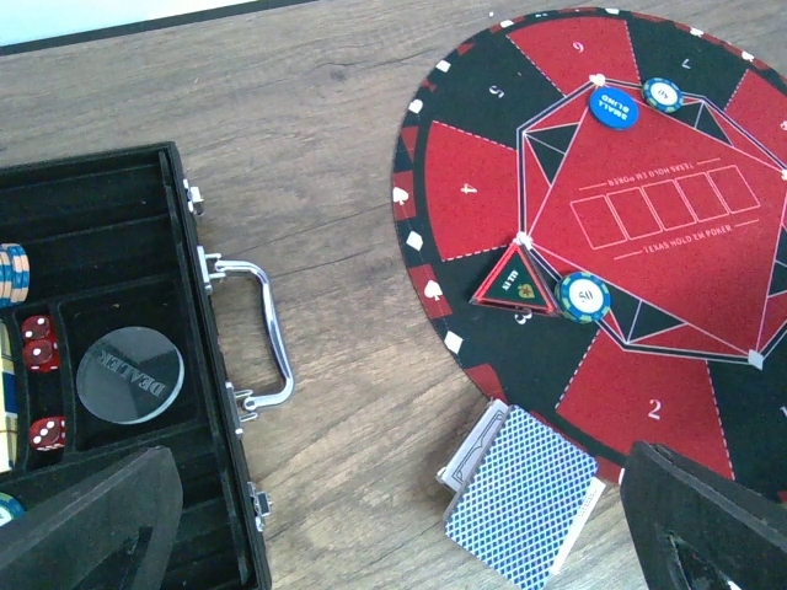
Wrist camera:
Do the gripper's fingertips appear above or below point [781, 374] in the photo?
Below
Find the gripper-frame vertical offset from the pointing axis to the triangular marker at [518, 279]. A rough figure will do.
70 millimetres down
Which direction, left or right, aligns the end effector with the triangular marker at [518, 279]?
Right
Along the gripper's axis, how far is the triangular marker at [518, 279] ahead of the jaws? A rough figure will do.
269 millimetres
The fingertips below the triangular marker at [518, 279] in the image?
Yes
